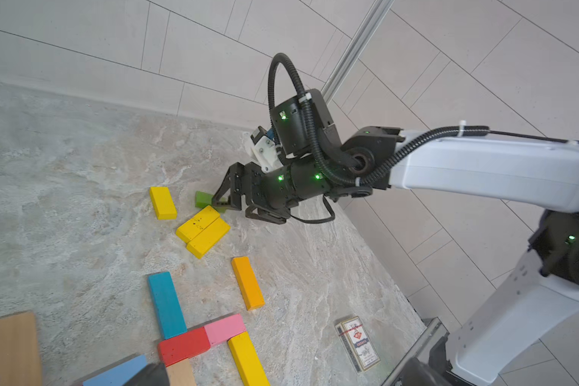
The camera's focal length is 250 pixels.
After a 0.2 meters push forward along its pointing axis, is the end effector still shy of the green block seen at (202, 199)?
yes
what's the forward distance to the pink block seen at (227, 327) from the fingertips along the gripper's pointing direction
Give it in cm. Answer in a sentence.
The axial distance from the jaws to the pink block seen at (227, 327) is 21.2 centimeters.
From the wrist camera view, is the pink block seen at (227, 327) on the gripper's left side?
yes
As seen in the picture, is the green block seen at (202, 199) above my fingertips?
Yes.
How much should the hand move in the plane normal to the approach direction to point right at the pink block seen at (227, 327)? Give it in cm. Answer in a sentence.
The in-plane displacement from the gripper axis to the pink block seen at (227, 327) amounts to 8.8 centimeters left and 20.6 centimeters down.
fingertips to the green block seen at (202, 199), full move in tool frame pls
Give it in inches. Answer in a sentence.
Using the gripper's own axes, the move from the fingertips to the green block seen at (202, 199) is 6.5 inches left, 3.6 inches down and 16.0 inches forward.
